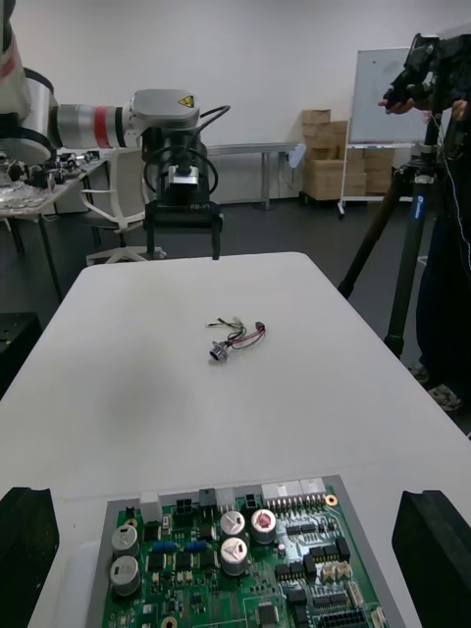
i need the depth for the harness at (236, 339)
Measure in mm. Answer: 818
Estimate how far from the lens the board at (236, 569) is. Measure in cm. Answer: 25.3
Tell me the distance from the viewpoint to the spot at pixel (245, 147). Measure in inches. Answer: 194.9
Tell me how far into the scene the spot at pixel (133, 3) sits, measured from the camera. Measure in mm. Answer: 4229
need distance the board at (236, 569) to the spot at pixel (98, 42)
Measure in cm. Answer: 545.7
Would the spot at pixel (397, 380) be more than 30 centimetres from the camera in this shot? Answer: yes
